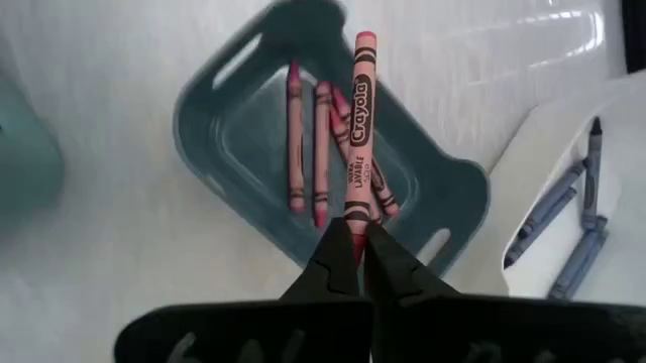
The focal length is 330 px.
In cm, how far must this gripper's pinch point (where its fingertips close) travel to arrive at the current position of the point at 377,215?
11.3

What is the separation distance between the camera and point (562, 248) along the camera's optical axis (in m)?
0.264

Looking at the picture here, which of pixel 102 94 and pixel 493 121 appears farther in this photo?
pixel 493 121

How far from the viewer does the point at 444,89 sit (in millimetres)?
249

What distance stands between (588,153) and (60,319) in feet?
1.276

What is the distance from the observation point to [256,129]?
0.659 ft

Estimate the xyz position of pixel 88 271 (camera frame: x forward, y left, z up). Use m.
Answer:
(0.188, 0.138, -0.052)

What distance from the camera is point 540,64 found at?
270 mm

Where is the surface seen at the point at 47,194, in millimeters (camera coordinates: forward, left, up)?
(183, 158, -7)

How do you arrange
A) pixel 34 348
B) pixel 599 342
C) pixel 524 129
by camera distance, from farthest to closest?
pixel 524 129
pixel 34 348
pixel 599 342

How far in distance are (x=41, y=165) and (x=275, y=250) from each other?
0.462 ft

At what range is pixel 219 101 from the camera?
0.189 meters

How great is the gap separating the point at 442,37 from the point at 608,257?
0.727ft

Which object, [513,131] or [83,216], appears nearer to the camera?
[83,216]

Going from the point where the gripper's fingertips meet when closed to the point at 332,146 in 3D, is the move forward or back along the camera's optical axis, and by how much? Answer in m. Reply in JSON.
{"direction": "forward", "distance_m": 0.101}

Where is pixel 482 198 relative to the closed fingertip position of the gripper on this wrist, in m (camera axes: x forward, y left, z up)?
(0.077, -0.079, 0.009)

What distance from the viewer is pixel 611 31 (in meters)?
0.288

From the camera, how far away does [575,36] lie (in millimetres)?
279

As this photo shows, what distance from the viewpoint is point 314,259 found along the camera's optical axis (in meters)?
0.076

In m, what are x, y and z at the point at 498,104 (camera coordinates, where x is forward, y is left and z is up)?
(0.259, -0.138, 0.062)

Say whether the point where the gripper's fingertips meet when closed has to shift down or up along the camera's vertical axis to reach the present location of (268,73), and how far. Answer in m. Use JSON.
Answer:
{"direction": "up", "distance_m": 0.085}

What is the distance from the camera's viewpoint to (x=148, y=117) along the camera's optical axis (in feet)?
0.657

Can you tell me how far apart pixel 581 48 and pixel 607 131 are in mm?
75

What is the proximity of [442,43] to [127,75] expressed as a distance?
0.222m

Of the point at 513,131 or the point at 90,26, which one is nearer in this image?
the point at 90,26

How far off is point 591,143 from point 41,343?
1.324 feet

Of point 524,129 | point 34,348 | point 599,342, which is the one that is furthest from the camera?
point 524,129
